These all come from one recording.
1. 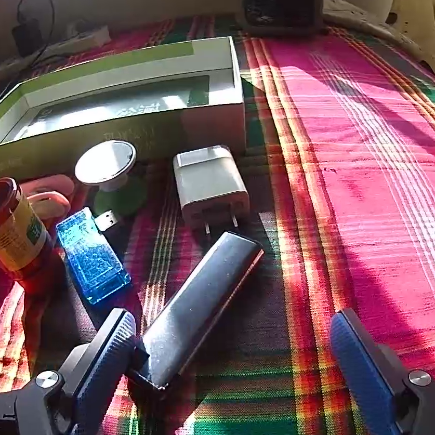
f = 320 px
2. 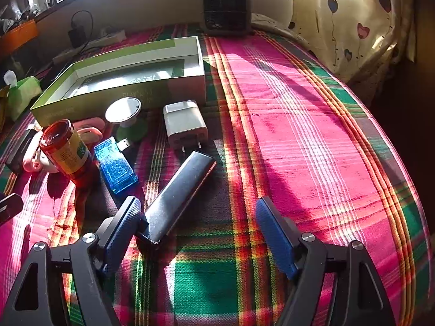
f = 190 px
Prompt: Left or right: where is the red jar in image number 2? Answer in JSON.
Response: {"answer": "left"}

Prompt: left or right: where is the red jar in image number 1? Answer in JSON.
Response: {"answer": "left"}

